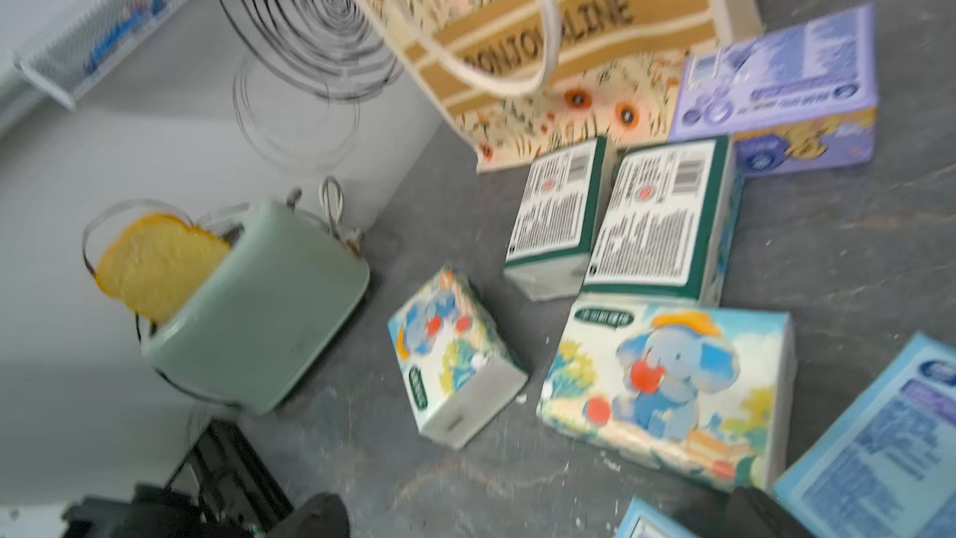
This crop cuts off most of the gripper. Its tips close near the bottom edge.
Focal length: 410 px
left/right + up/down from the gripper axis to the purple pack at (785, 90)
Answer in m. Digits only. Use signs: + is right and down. 0.180, -0.069
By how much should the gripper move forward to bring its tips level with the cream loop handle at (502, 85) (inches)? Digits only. 15.1
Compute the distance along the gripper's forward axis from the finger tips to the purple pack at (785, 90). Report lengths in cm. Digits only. 26.2
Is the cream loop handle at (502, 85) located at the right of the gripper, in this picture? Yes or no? no
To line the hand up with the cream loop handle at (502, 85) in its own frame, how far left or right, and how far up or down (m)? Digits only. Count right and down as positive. -0.038, -0.066
